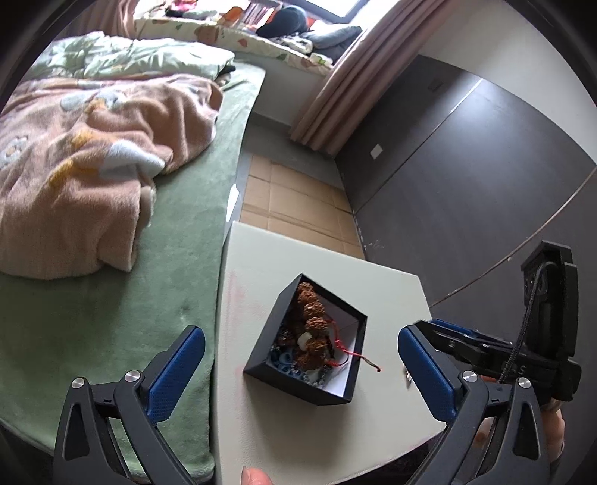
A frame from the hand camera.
### Can you tell how far the point at (375, 390) is from the camera, in inches?
11.1 in

### how far away is the point at (129, 161) from the camera in this shot
(in inches)
7.7 in

### If you stretched a string from the point at (375, 390) straight to the point at (433, 426), how long would it be, in inches?
6.7 in

